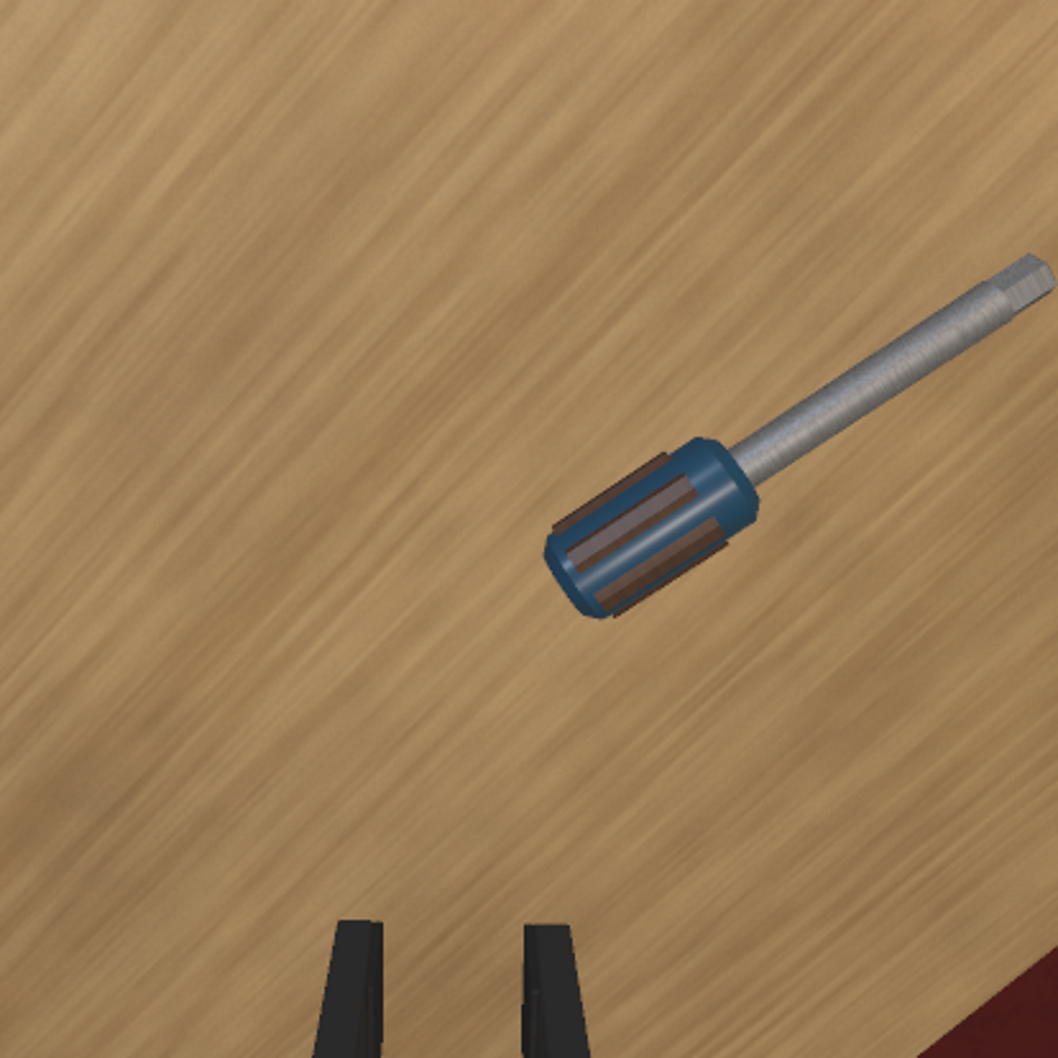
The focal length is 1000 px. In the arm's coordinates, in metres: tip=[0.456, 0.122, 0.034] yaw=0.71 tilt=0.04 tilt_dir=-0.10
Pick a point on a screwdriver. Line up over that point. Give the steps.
Screwdriver: pixel (719, 484)
Spot straight below the gripper: (446, 708)
Gap right in the image ≈ 0.054 m
Gap up in the image ≈ 0.059 m
Image right, in the arm's axes = (cos(yaw), sin(yaw)) = (cos(0.71), sin(0.71)) = (0.758, 0.652)
Image up, in the arm's axes = (-sin(yaw), cos(yaw)) = (-0.652, 0.758)
Move = gap right * image right + gap up * image up = 0.054 * (0.758, 0.652) + 0.059 * (-0.652, 0.758) = (0.002, 0.080) m
Goal = tip + move = (0.456, 0.122) + (0.002, 0.080) = (0.458, 0.202) m
Distance to move = sqrt(0.002^2 + 0.080^2) = 0.080 m
Already lined up (within 0.02 m)? 0.080 >= 0.02, so no
